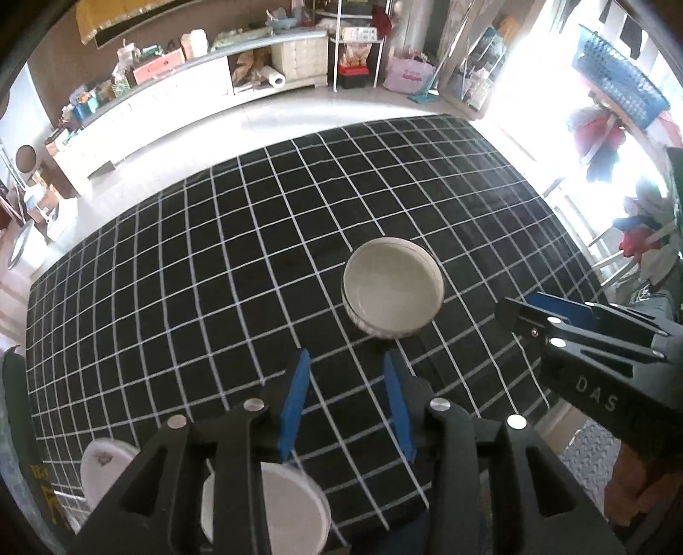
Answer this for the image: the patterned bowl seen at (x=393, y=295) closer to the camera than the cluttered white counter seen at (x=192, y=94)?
yep

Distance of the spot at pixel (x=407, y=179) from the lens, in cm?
33.2 centimetres

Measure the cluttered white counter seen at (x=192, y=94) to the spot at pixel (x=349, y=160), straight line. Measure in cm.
110.3 centimetres

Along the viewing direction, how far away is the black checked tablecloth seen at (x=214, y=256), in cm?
26.8 centimetres

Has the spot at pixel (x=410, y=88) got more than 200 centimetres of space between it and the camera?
nope

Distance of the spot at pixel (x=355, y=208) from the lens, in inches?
12.0 inches

